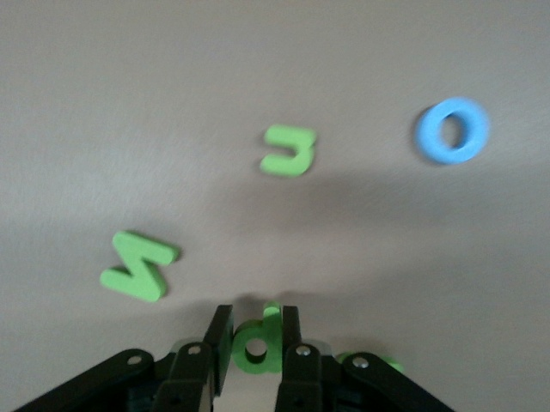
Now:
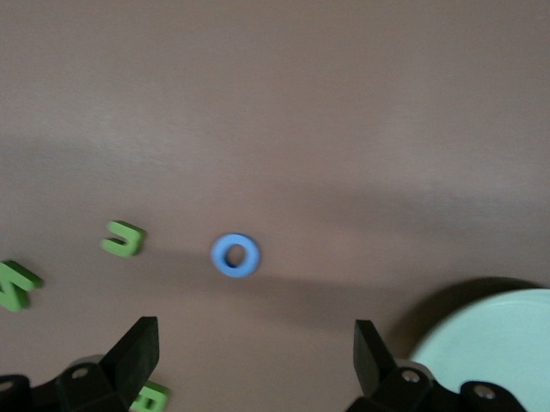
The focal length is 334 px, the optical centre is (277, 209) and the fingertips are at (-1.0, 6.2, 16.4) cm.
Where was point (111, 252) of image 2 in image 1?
[279, 172]
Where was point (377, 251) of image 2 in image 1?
out of view
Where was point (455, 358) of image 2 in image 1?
out of view
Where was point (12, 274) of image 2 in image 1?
[141, 244]
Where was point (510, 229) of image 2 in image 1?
out of view
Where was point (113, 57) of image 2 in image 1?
out of view
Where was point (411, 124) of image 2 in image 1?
out of view
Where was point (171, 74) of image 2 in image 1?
out of view
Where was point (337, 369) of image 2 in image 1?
out of view
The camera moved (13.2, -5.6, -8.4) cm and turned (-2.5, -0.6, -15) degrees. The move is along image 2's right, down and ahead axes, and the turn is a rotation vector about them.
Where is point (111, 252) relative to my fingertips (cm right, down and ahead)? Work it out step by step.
Same point in image 1: (279, 172)
Lens distortion: small
Without the rotation = (279, 172) rotated by (2.5, 0.6, 15) degrees = (294, 160)
Parallax in x = 294 - 111 = 183 px
Pixels from centre = 294 - 277 = 17 px
Depth = (focal length * move right - pixels from centre * move ahead) / parallax = (334 * 13.2 - 17 * (-8.4)) / 183 = (4408.8 - (-142.8)) / 183 = 4551.6 / 183 = 24.9 cm
Right of the camera = (x - centre x) * depth / focal length = (111 - 277) * 24.9 / 334 = -12.4 cm
Down from the camera = (y - centre y) * depth / focal length = (252 - 209) * 24.9 / 334 = 3.2 cm
Offset = (right, down, depth) - fingertips = (-12.4, 3.2, 24.9) - (-1.0, 6.2, 16.4) = (-11.4, -3.0, 8.5) cm
Between the fingers? no
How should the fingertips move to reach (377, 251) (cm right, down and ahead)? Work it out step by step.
Same point in image 1: out of view, so can't triangulate
Depth: about 25.3 cm
Right of the camera = (x - centre x) * depth / focal length = (377 - 277) * 25.3 / 334 = 7.6 cm
Down from the camera = (y - centre y) * depth / focal length = (251 - 209) * 25.3 / 334 = 3.2 cm
Offset = (right, down, depth) - fingertips = (7.6, 3.2, 25.3) - (-1.0, 6.2, 16.4) = (8.6, -3.0, 8.9) cm
Between the fingers? no
